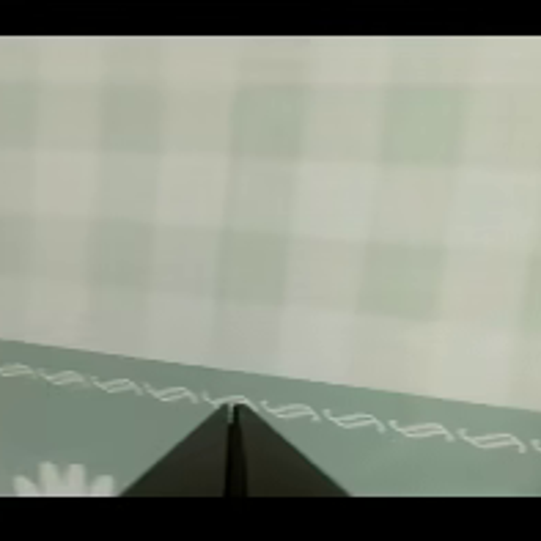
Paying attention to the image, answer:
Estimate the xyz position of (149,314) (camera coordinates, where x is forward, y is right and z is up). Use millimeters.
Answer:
(361, -70, -26)

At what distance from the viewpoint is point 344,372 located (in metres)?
0.34

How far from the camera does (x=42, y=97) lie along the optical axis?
0.36 meters

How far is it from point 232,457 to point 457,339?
0.637 ft

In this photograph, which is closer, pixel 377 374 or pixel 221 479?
pixel 221 479

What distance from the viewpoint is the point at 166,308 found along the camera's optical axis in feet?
1.18

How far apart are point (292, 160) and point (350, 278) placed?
70 mm

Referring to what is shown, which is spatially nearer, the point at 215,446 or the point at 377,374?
the point at 215,446

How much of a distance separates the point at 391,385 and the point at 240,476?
0.19 meters

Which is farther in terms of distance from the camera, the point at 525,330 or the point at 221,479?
the point at 525,330

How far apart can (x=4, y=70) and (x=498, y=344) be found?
0.32 m

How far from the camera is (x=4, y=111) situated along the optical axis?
14.52 inches

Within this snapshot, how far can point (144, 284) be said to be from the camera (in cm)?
36.0

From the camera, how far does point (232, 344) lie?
13.94 inches

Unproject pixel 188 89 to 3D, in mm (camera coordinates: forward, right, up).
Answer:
(344, -45, 98)

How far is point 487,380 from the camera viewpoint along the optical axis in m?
0.33

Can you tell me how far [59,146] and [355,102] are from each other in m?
0.17

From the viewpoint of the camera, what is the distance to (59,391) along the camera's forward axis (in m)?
0.38

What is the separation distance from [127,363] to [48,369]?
54 mm

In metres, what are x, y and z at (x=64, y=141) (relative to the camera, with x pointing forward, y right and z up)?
(0.362, -0.119, 0.075)

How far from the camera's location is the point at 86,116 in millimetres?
357
